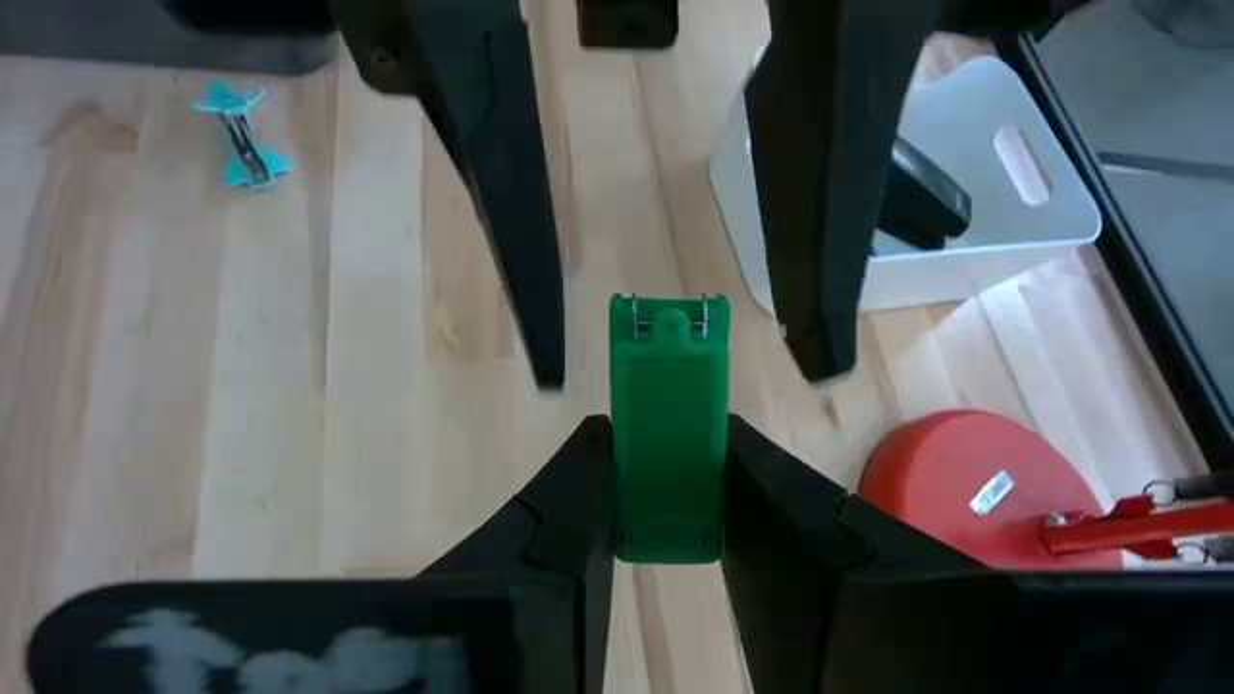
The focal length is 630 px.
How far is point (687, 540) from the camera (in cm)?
9.5
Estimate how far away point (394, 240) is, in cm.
32.4
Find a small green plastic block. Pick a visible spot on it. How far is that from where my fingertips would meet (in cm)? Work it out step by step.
Where the fingertips would meet: pixel (674, 450), depth ≈ 10.9 cm
Small green plastic block: pixel (666, 330), depth ≈ 9.0 cm
Forward = object depth − fingertip depth = 9.0 − 10.9 = -1.9 cm
Right of the fingertips ≈ -0.3 cm
Down from the fingertips ≈ -2.0 cm
Total distance = √(forward² + right² + down²) = √((-1.9)² + (-0.3)² + (-2.0)²) = 2.8 cm
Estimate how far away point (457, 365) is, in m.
0.306
